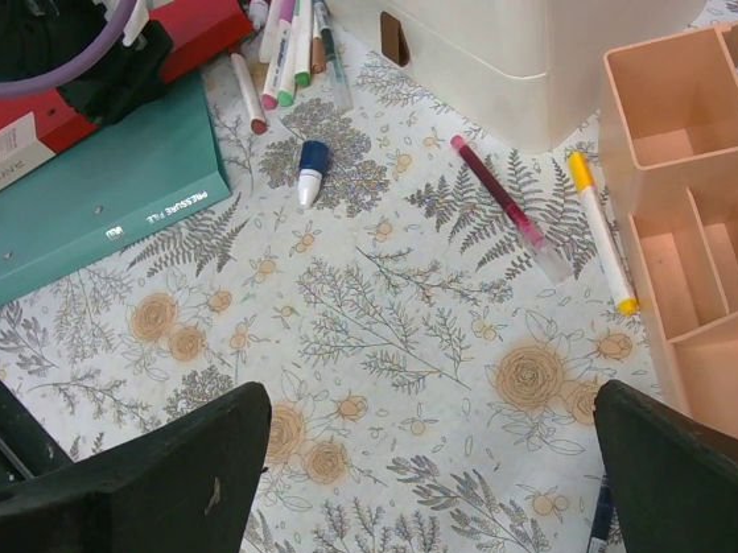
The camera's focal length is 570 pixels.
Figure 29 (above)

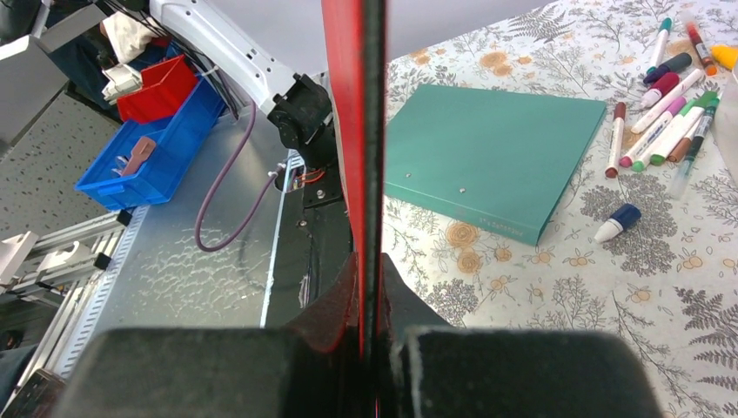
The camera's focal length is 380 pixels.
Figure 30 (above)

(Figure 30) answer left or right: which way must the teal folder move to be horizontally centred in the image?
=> left
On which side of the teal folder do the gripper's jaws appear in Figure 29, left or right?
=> right
